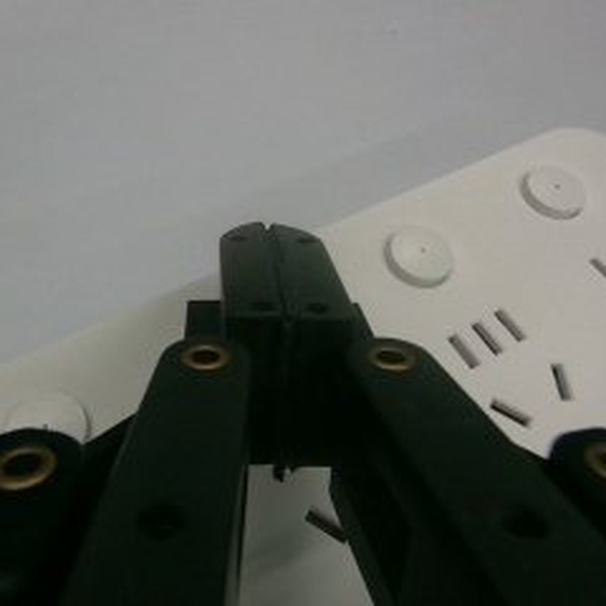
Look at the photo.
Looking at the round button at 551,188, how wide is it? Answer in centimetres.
approximately 1.5 cm
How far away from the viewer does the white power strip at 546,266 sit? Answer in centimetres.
approximately 12.1 cm
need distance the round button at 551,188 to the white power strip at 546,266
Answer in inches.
approximately 0.9 in
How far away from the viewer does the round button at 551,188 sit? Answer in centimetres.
approximately 13.1 cm
